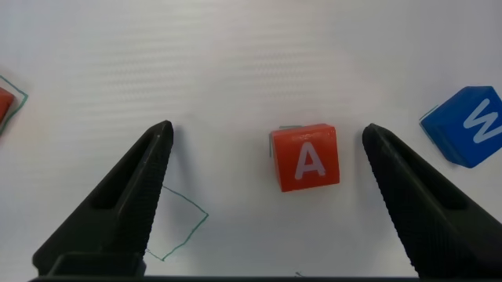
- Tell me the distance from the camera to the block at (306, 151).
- The depth is 12.2 centimetres.
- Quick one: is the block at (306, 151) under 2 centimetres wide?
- No
